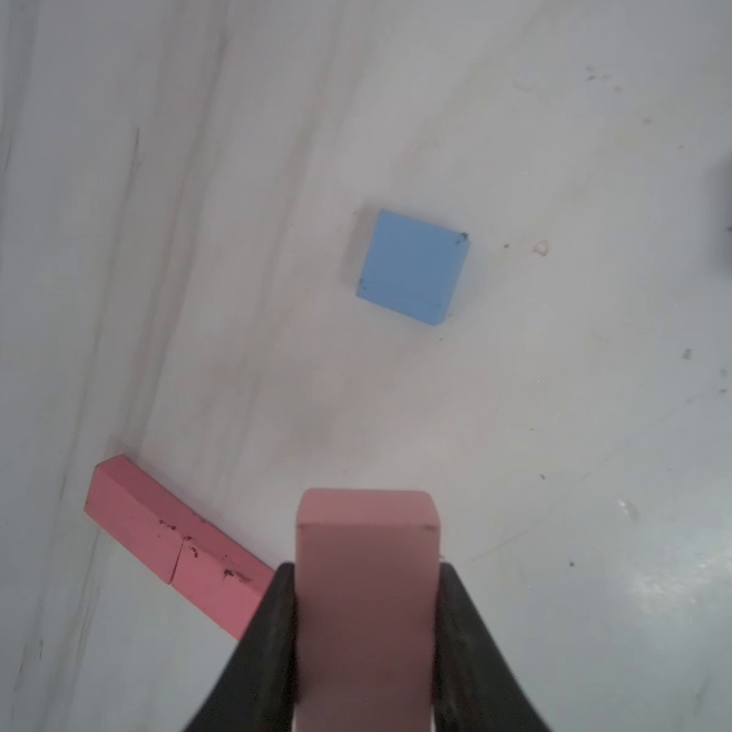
Edge to edge, the small blue square located at 412,267 spans 3 centimetres.
The depth at the small blue square located at 412,267 is 14 centimetres.
The small blue square located at 412,267 lies at a distance from the pale pink block located at 366,608 of about 9 centimetres.
